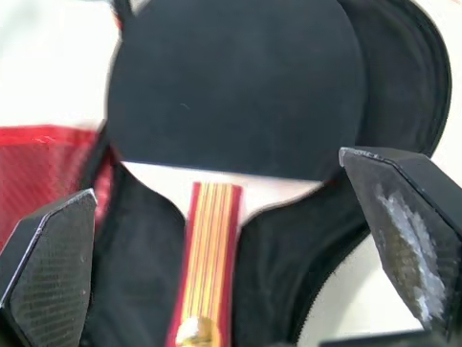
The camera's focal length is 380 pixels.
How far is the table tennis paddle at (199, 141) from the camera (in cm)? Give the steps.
Real size ~ 12.8 cm
Edges: (109, 87), (295, 200)
Size in pixels = sqrt((295 - 109)**2 + (200 - 87)**2) = 218 px
Depth = focal length * real size / size in pixels = 380 * 12.8 / 218 = 22.3 cm
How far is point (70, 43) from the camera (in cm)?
27.6
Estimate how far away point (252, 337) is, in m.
0.177
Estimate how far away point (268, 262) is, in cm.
18.9
